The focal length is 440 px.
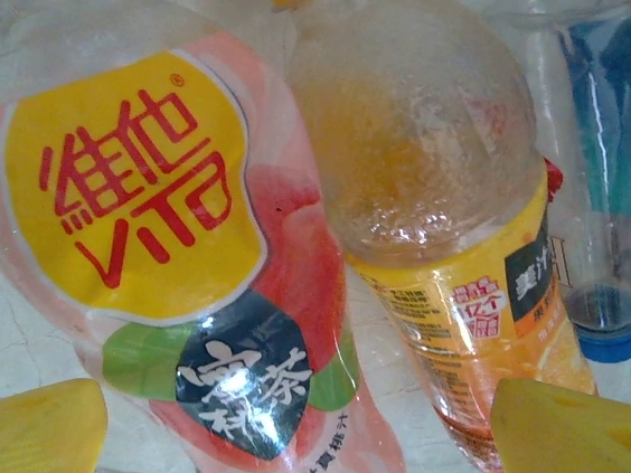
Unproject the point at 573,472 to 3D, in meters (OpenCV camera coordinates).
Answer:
(0.040, 0.037, 0.070)

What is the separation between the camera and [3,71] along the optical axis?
0.219ft

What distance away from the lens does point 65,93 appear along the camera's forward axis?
62mm

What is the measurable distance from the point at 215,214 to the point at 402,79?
0.179ft

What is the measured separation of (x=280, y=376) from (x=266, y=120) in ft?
0.16

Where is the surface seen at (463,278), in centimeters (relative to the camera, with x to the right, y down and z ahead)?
(3.7, 1.1, 11.2)

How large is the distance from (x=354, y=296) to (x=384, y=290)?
0.169 ft

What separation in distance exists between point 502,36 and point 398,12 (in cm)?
8.6

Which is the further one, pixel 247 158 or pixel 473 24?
pixel 473 24

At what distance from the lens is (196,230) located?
0.07 metres

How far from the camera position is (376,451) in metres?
0.12

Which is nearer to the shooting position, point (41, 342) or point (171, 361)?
point (171, 361)

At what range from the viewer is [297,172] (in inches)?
3.47

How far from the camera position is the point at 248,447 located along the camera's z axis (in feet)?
0.32

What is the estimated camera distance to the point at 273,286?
8.0cm

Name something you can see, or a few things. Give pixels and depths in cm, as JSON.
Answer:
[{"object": "orange-juice bottle", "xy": [435, 213], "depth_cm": 10.6}, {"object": "pink peach-tea bottle", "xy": [167, 246], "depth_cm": 6.6}]

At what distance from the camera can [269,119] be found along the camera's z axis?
81 millimetres
